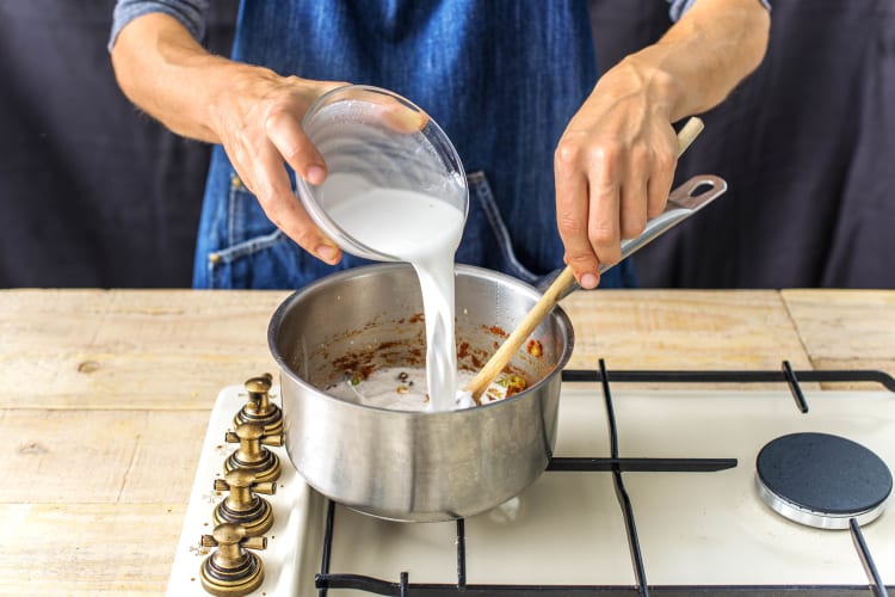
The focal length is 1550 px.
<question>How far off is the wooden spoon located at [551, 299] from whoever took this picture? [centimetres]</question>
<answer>102.5 centimetres</answer>
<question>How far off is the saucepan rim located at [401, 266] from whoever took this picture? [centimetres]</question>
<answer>109.5 centimetres</answer>
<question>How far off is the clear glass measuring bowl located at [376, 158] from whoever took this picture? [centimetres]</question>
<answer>103.5 centimetres</answer>
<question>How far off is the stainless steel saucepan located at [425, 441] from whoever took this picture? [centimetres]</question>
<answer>93.0 centimetres</answer>
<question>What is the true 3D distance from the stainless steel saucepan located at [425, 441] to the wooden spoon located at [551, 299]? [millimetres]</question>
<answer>152 millimetres</answer>
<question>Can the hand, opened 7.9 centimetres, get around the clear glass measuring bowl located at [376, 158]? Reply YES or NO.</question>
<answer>NO</answer>
